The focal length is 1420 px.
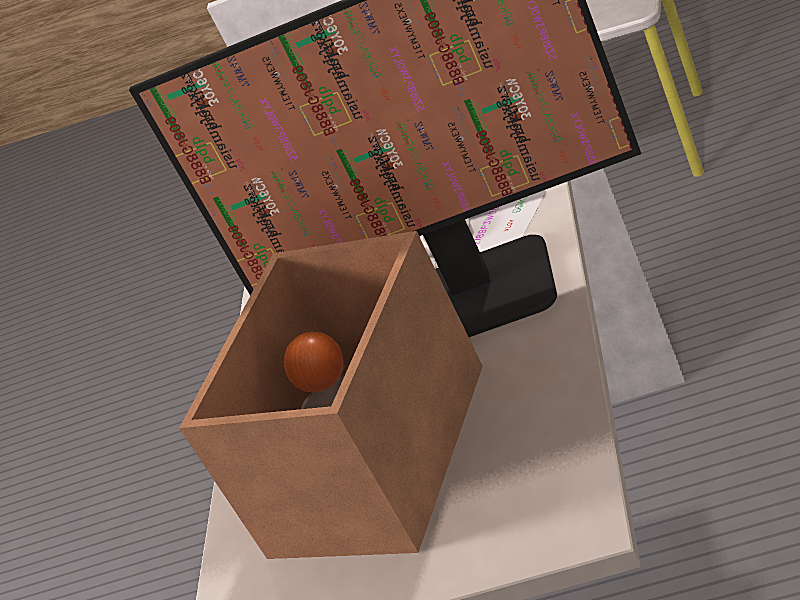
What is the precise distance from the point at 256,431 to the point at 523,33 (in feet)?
1.872

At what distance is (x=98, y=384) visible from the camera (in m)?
3.889

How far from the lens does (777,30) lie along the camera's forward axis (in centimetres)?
390.6

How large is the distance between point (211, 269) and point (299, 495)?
2622mm

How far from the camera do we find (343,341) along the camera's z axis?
1809mm

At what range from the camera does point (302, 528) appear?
63.14 inches

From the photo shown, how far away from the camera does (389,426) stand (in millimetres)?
1548

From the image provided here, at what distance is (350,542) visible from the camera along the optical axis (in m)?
1.596

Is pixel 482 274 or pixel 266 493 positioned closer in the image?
pixel 266 493

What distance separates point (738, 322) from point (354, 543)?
65.40 inches

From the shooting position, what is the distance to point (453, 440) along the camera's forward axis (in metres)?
1.684

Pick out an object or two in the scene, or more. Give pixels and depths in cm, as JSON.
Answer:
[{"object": "monitor", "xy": [396, 134], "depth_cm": 175.3}]

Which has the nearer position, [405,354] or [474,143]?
[405,354]

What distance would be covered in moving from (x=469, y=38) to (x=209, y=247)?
2.642 meters

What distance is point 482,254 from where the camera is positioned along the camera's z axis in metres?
1.956

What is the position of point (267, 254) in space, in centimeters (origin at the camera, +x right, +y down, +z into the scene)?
(-17.2, -5.9, 184.7)

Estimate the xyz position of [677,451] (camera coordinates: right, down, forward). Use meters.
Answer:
(0.551, 0.301, 2.823)

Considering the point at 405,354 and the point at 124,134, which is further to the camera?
the point at 124,134
